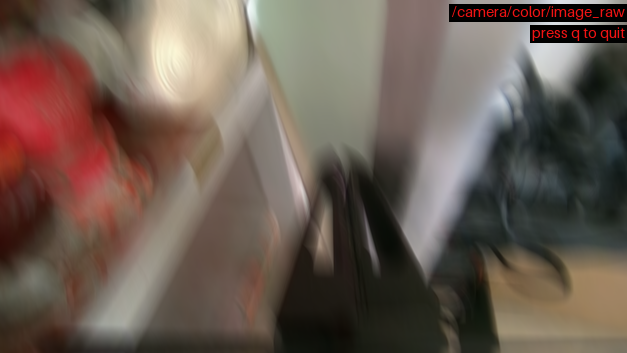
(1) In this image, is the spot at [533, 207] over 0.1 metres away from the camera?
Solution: Yes
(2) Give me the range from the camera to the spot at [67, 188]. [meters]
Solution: The distance between the lens and the spot at [67, 188] is 0.357 metres.
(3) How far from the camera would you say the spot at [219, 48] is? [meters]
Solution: Seen from the camera, the spot at [219, 48] lies at a depth of 0.586 metres.
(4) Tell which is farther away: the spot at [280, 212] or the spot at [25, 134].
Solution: In terms of distance to the camera, between the spot at [280, 212] and the spot at [25, 134] the larger belongs to the spot at [280, 212].
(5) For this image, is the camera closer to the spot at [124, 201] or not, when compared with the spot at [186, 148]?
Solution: Yes
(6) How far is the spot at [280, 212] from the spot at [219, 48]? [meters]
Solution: In the real scene, the spot at [280, 212] and the spot at [219, 48] are separated by 0.509 metres, point to point.
